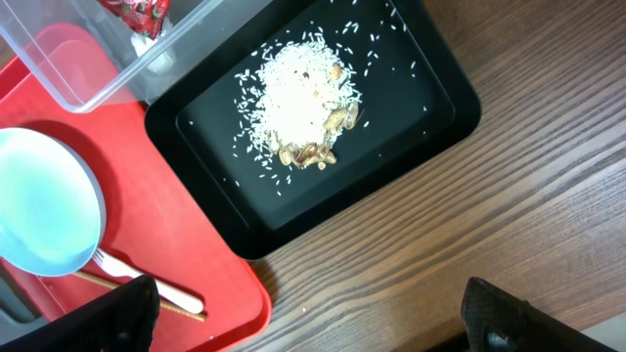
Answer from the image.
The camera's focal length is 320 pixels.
The sideways correction needed to align the end effector with the white fork at <113, 267> is 24.7 cm left.
The Euclidean distance from the gripper fingertips to the pale blue bowl at <53, 213> is 43.2 cm.
The camera is separated from the white fork at <113, 267> by 39.4 cm.
